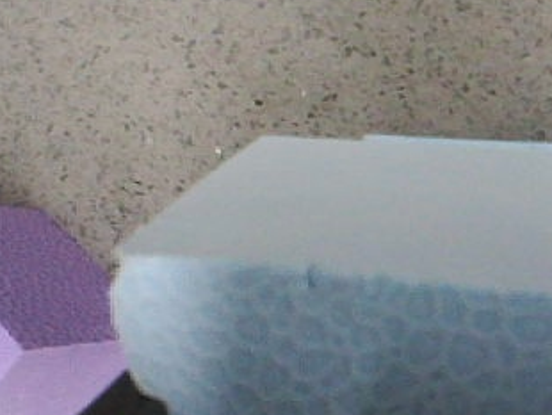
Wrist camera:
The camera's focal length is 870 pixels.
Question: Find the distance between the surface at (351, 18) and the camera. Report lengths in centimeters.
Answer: 26cm.

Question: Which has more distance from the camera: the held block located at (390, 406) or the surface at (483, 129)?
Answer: The surface at (483, 129).

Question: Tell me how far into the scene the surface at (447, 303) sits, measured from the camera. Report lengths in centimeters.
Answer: 9cm.

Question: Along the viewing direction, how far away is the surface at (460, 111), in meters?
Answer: 0.24m.

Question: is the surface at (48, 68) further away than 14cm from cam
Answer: Yes.

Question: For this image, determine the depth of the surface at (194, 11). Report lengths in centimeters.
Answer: 28cm.

